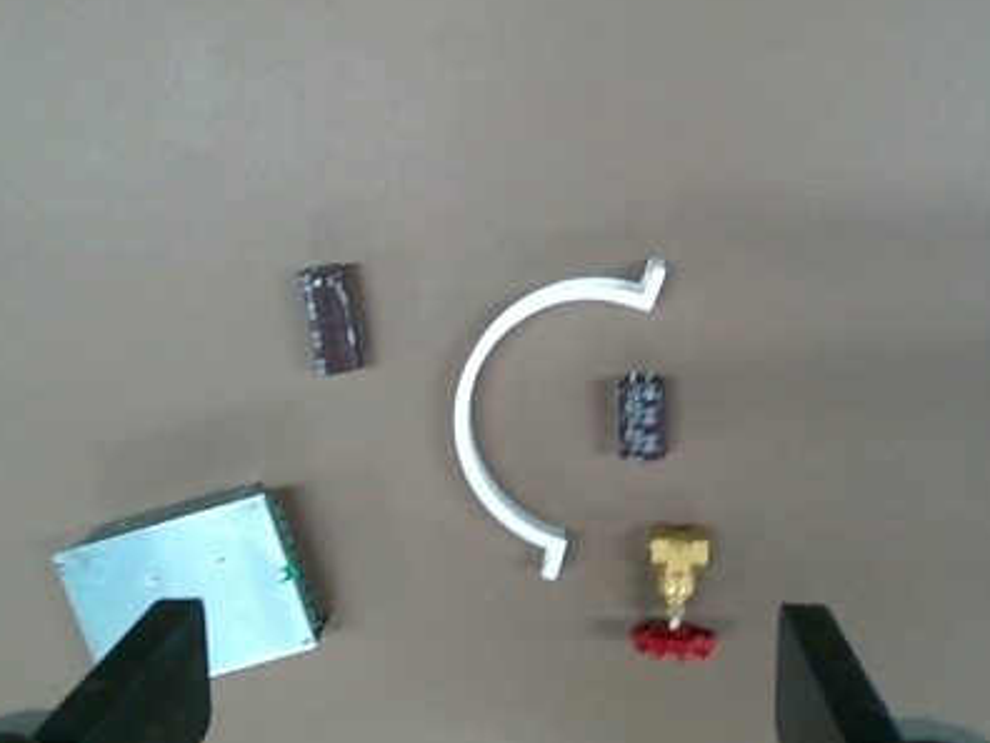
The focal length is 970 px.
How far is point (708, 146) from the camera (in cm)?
57.1
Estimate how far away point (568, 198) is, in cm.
57.4
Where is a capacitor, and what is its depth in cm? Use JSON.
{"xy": [646, 416], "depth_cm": 56.1}
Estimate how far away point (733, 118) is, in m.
0.569
